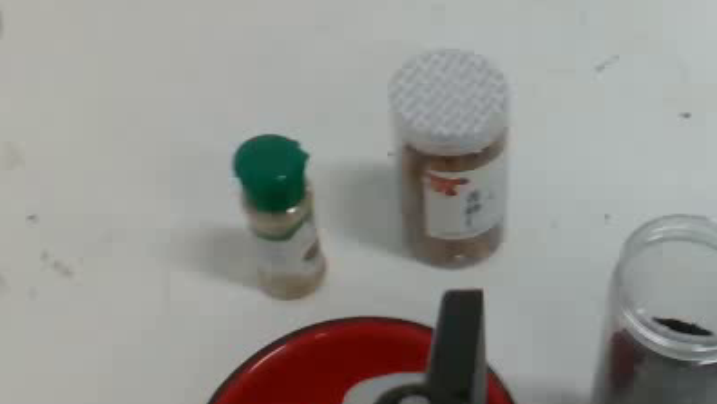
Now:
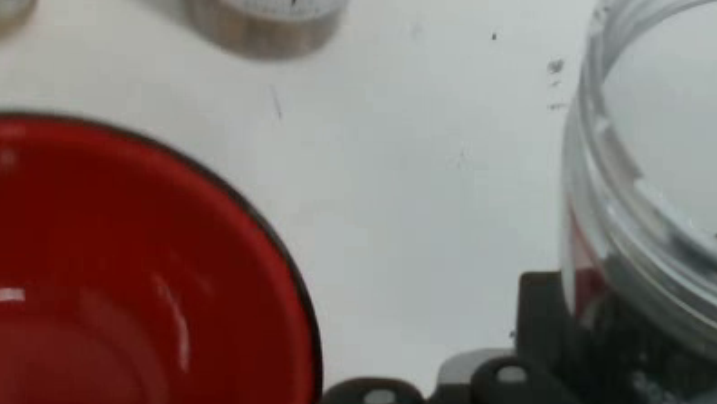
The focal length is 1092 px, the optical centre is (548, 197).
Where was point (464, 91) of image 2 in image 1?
[593, 255]
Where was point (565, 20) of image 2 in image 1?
[654, 193]
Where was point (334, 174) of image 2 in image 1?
[517, 326]
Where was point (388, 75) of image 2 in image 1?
[541, 257]
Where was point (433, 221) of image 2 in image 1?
[587, 342]
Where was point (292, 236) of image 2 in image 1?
[498, 369]
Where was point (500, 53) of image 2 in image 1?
[613, 225]
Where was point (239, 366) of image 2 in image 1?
out of view
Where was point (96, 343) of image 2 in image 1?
out of view
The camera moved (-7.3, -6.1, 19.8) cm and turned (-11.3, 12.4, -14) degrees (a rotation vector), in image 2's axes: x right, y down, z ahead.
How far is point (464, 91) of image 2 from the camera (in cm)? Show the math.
In image 1: (593, 255)
Lens distortion: small
Without the rotation = (593, 255) rotated by (11.3, -12.4, 14) degrees = (367, 19)
Shift in x = 367 - 464 = -97 px
Pixels from centre = 367 - 548 = -181 px
Depth = (focal length * move right - pixels from centre * move ahead) / shift = (1092 * (-7.3) - (-181) * 19.8) / (-97) = (-7971.6 - (-3583.8)) / (-97) = -4387.8 / (-97) = 45.2 cm
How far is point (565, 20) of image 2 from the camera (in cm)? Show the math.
In image 1: (654, 193)
Lens distortion: small
Without the rotation = (654, 193) rotated by (11.3, -12.4, 14) degrees = (443, -27)
Shift in x = 443 - 565 = -122 px
Pixels from centre = 443 - 548 = -105 px
Depth = (focal length * move right - pixels from centre * move ahead) / shift = (1092 * (-7.3) - (-105) * 19.8) / (-122) = (-7971.6 - (-2079)) / (-122) = -5892.6 / (-122) = 48.3 cm
